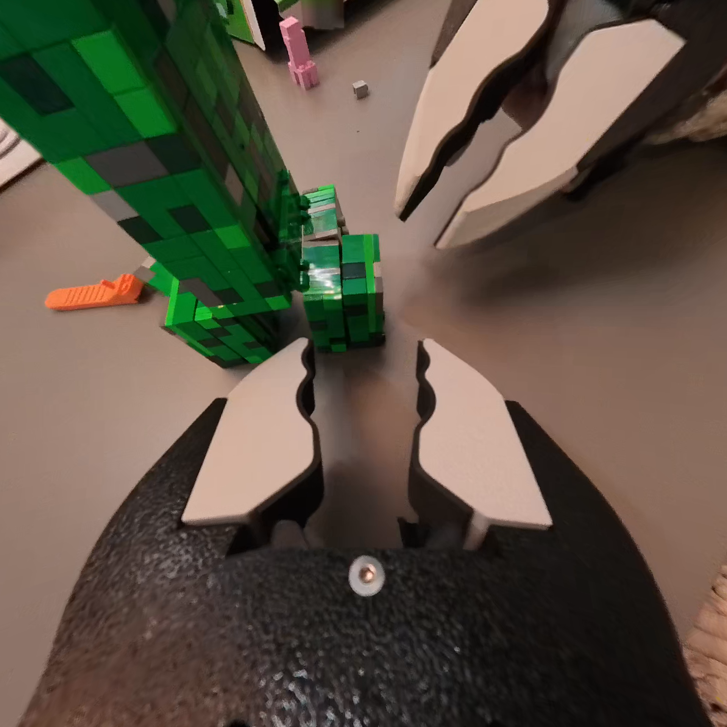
Query: Is the surface at (682, 320) nearer to the camera than the surface at (304, 423), or the other way round?
Result: the surface at (304, 423)
Query: If I drew a straight line from the surface at (614, 499) to the surface at (304, 423), how long would it be?
Result: about 0.13 m
Query: In this picture, how far from the camera is the surface at (203, 59)?
Result: about 0.08 m
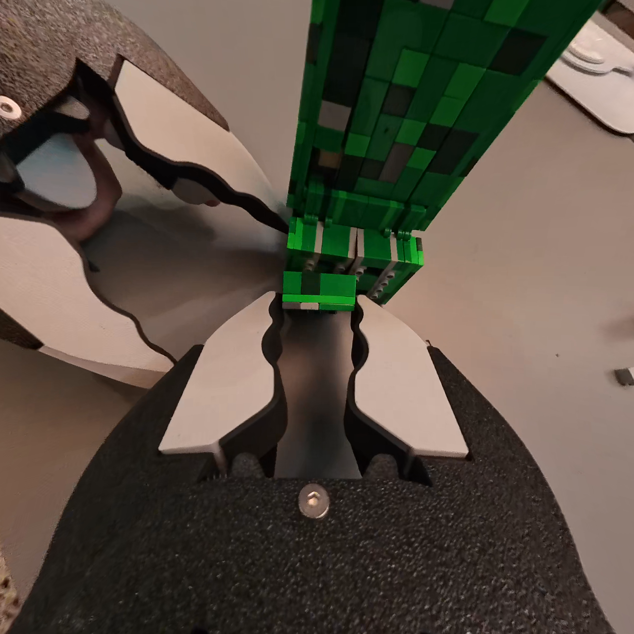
Query: Is the surface at (44, 306) nearer to the camera than the surface at (151, 242), or the other way round?
Result: the surface at (44, 306)
Query: If I drew a straight line from the surface at (284, 209) to the surface at (44, 306), how long would it be?
Result: about 0.11 m
Query: In this picture, how far from the camera is the surface at (285, 32)?
Result: about 0.25 m
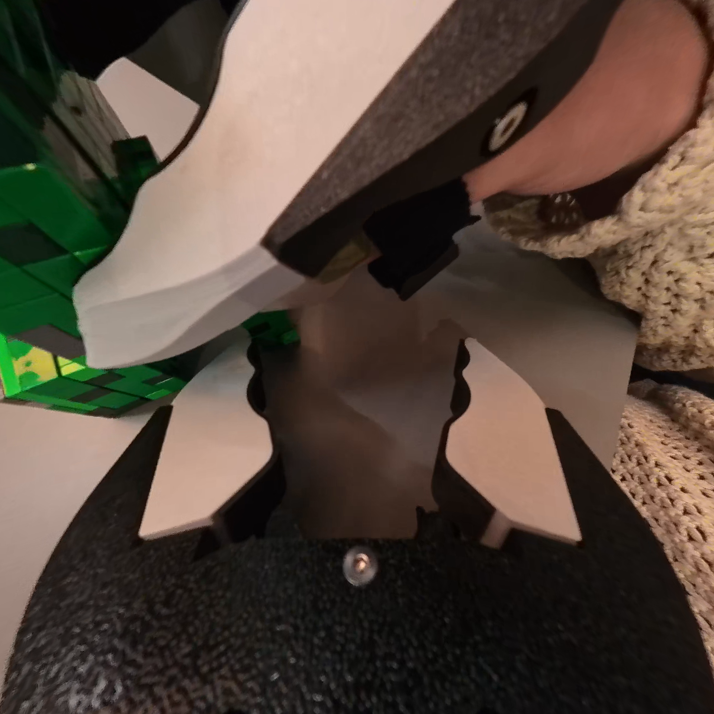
Query: Is the surface at (448, 443) nearer to the camera than the surface at (538, 329), or the other way round?
Result: the surface at (448, 443)
Query: If I drew a straight line from the surface at (699, 526) to the surface at (538, 329), how long would it be?
Result: about 0.12 m
Query: In this picture, how far from the camera is the surface at (515, 476)?
Result: about 0.07 m
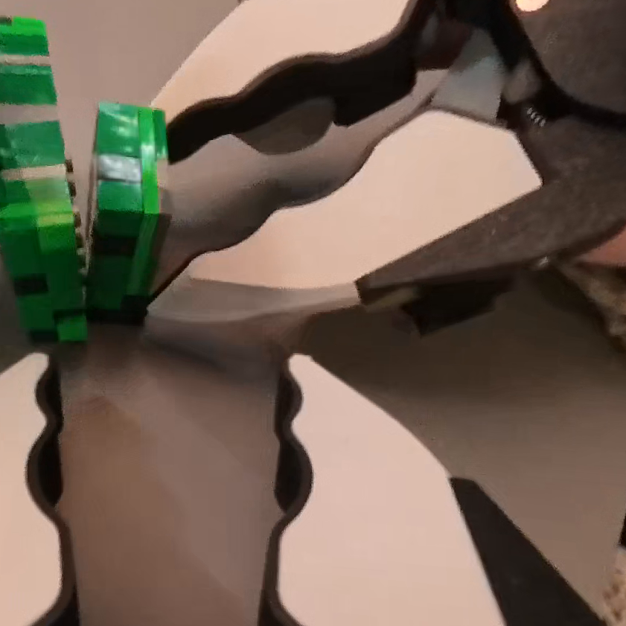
Query: Is the surface at (154, 23) nearer to the camera than the surface at (93, 570), or the other way round?
Result: the surface at (93, 570)
Query: If I drew a straight line from the surface at (237, 329) to the surface at (476, 243), how long would it be?
Result: about 0.07 m
Query: In this picture, how far from the camera is the surface at (407, 64)?
Result: about 0.17 m
